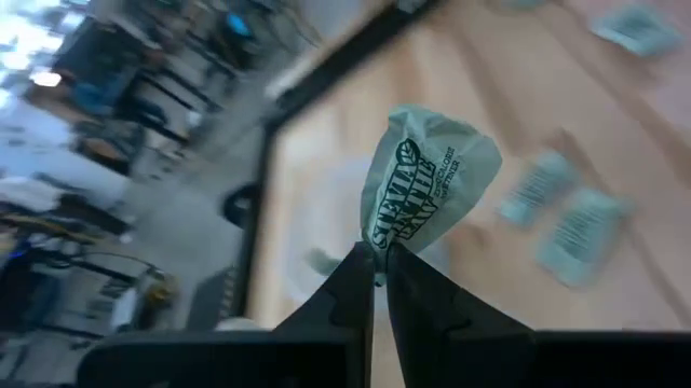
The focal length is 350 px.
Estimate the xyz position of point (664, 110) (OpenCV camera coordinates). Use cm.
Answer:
(19.0, -5.3, 20.8)

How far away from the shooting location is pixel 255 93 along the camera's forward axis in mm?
3558

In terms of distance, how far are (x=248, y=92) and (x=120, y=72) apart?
1.329 meters

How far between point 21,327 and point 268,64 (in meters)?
3.177

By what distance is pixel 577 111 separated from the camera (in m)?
0.246

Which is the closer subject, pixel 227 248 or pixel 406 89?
pixel 406 89

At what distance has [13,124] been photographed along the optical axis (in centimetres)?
363.7

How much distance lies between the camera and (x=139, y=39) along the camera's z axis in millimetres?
3476

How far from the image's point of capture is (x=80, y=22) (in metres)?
3.310

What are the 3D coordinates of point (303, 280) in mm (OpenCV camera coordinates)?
(-46, 85, 359)

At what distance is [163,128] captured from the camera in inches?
156.88

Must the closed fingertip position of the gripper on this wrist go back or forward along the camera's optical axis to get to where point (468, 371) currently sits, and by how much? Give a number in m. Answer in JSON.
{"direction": "back", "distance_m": 0.061}

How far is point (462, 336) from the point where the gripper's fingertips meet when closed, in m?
0.056

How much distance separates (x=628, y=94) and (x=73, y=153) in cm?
507.8

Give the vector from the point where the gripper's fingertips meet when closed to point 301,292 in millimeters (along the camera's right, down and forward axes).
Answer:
(-58, 76, 243)

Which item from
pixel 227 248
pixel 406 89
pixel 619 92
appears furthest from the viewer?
pixel 227 248

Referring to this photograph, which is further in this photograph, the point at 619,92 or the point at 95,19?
the point at 95,19

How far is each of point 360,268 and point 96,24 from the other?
4386 millimetres

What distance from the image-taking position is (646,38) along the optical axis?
0.233m

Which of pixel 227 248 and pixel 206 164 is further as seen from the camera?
pixel 206 164

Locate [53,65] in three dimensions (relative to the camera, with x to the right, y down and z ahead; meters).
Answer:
(-2.939, -1.327, 3.441)

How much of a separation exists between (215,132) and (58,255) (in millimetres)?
1836

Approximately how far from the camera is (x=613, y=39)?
0.251 m

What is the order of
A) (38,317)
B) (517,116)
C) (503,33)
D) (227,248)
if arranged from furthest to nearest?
(38,317) → (227,248) → (503,33) → (517,116)

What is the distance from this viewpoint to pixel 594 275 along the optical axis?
193 mm

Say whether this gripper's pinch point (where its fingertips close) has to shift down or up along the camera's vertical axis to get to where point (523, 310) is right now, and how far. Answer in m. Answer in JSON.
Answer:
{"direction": "down", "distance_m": 0.049}

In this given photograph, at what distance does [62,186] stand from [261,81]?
257.8cm
